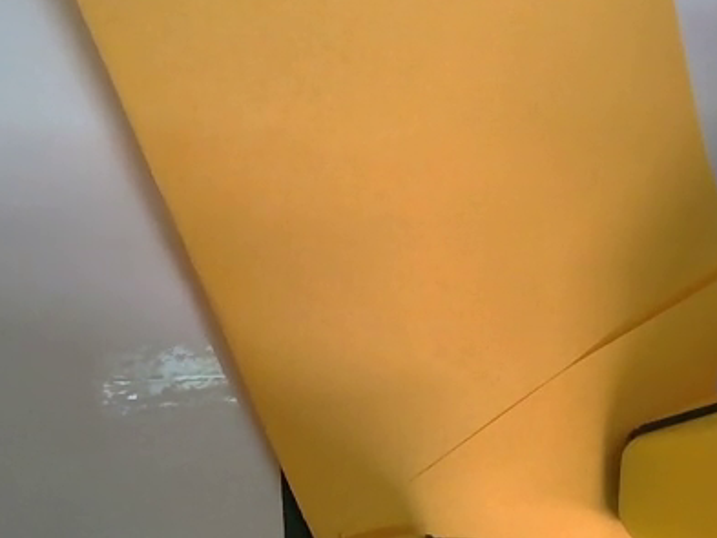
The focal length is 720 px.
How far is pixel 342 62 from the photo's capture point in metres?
0.098

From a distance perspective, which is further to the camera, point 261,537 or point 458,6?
point 458,6

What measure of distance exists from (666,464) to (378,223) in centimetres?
5.5

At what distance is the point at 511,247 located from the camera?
108 millimetres

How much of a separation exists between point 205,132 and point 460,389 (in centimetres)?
4.8

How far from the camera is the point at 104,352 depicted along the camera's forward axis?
81 millimetres

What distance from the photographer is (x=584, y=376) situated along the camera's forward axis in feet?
0.367

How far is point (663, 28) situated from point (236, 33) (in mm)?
82

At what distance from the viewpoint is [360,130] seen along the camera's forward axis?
0.323 ft

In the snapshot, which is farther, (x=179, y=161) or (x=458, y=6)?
(x=458, y=6)

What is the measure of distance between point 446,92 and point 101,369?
60 mm

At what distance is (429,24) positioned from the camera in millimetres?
106

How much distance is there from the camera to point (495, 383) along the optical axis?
104 mm

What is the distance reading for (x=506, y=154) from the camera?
0.110 meters

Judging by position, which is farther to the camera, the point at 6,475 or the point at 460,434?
the point at 460,434

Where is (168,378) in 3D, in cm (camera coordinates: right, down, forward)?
(-2.1, 1.3, 8.3)

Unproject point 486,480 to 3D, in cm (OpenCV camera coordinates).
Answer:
(1.8, 3.0, 10.1)

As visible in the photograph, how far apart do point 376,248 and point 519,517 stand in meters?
0.045

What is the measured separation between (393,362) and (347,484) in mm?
17

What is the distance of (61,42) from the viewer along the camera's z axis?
0.083 metres

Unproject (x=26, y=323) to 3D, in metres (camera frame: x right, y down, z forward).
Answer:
(-0.034, 0.006, 0.078)
